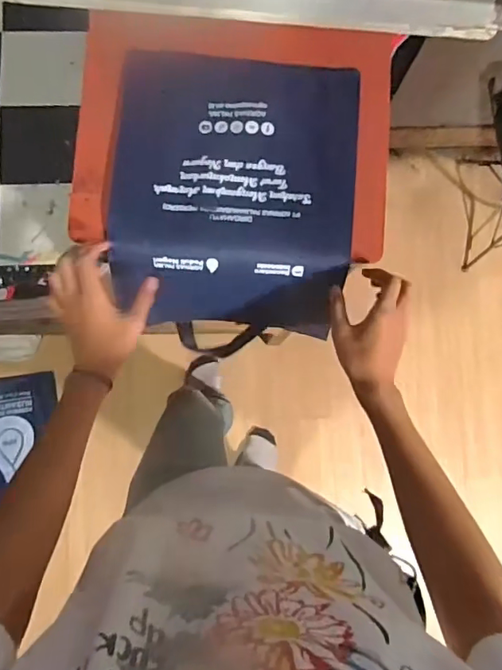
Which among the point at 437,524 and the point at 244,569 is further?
the point at 437,524

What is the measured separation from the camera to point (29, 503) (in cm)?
47.3

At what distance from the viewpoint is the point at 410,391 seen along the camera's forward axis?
1.623 meters

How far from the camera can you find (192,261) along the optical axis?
25.24 inches

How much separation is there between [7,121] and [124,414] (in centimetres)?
104.2

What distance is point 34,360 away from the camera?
1597 millimetres

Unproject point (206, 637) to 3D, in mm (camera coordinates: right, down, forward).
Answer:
(-29, 196, 330)

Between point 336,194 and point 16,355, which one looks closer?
point 336,194

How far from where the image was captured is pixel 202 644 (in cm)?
32.2

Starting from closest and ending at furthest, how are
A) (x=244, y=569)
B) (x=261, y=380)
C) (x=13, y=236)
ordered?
(x=244, y=569) → (x=13, y=236) → (x=261, y=380)

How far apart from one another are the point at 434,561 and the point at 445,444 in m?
1.214

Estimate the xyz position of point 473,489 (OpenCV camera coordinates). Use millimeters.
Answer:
(694, 482, 1600)

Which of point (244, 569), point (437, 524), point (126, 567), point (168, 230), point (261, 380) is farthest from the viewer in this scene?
point (261, 380)

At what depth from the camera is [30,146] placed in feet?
2.648

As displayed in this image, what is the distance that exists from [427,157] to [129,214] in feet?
4.533

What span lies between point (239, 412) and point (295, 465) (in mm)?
233

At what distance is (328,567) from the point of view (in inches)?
18.60

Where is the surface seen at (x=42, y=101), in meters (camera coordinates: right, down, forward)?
(-0.329, -0.368, 0.811)

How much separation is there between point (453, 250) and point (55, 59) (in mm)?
1303

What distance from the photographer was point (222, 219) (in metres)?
0.635

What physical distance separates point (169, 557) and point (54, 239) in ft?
1.804

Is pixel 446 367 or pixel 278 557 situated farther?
pixel 446 367

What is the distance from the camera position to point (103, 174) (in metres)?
0.639
